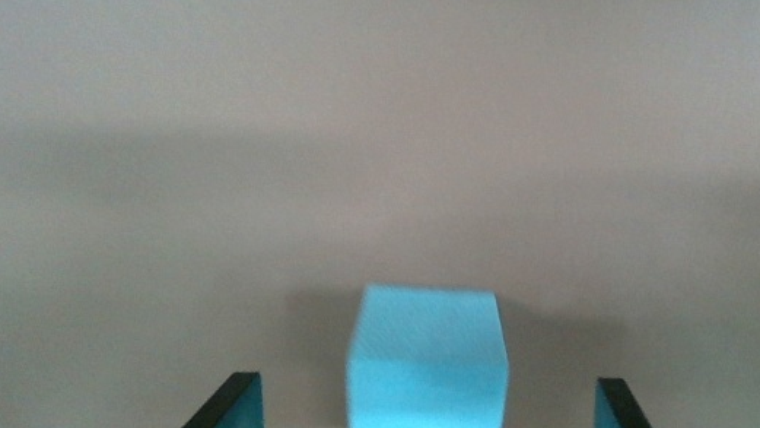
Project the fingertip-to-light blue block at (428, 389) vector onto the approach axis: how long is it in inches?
1.6 inches
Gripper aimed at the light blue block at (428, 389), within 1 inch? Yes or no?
Yes
